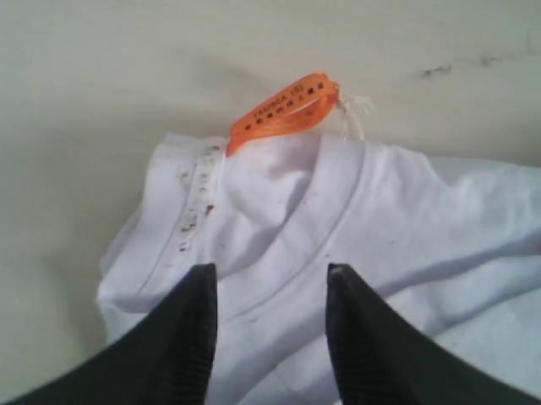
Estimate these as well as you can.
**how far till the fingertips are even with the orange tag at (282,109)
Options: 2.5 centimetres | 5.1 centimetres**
5.1 centimetres

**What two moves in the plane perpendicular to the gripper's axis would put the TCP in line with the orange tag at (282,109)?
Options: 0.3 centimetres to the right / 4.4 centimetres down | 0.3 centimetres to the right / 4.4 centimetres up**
0.3 centimetres to the right / 4.4 centimetres up

